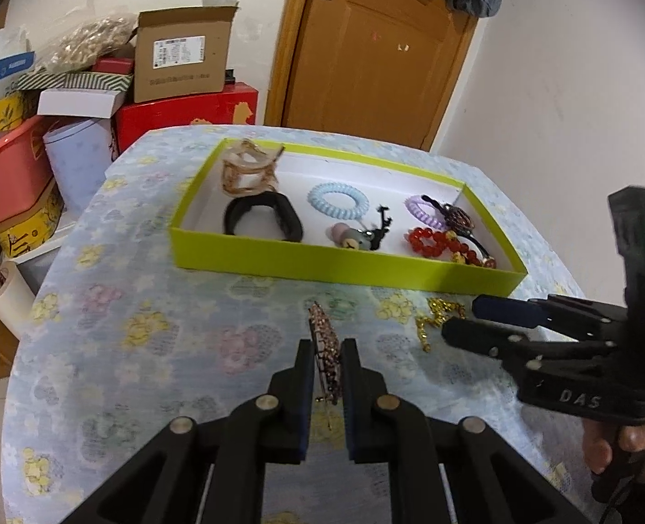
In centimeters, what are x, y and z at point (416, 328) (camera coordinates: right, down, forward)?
(6.2, 4.3, 17.4)

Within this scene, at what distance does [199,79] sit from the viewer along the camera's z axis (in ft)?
1.835

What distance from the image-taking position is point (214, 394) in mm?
119

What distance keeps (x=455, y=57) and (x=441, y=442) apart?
149.9 centimetres

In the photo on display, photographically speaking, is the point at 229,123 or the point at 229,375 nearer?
the point at 229,375

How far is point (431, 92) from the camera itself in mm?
1081

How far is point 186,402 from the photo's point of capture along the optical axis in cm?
11.2

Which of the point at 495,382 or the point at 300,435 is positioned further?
the point at 495,382

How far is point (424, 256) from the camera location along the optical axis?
226mm

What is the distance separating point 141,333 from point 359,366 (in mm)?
121

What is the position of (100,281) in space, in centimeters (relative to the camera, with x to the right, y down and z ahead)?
(-15.0, 1.1, 14.5)

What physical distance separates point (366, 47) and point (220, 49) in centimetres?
55.3

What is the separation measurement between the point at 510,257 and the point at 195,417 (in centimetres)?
27.3

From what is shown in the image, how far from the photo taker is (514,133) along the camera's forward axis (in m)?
0.958

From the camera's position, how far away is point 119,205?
0.663 feet

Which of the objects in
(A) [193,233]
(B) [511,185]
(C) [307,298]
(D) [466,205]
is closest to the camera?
(A) [193,233]

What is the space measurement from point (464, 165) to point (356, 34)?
691 mm

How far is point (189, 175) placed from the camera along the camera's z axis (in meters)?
0.252

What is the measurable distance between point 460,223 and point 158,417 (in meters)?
0.294

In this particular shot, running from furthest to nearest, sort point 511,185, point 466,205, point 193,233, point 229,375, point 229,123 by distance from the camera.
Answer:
point 511,185 > point 229,123 > point 466,205 > point 193,233 > point 229,375

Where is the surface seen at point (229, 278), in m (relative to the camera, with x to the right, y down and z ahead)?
(-0.059, 0.010, 0.173)

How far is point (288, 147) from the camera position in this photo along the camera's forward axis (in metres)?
0.266

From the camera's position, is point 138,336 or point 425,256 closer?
point 138,336
